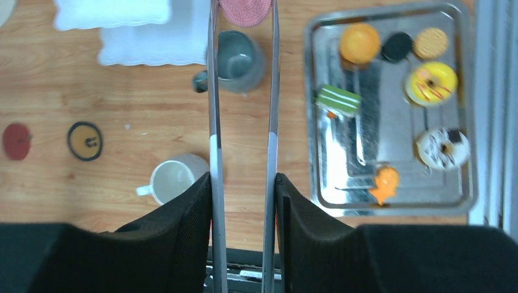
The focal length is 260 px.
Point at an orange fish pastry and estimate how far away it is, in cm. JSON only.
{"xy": [387, 177], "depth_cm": 42.7}
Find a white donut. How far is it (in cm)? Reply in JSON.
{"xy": [443, 143], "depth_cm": 39.7}
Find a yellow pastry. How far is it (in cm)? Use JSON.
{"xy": [360, 36], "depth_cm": 42.4}
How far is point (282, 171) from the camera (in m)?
0.477
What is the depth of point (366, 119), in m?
0.448
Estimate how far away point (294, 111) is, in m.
0.473
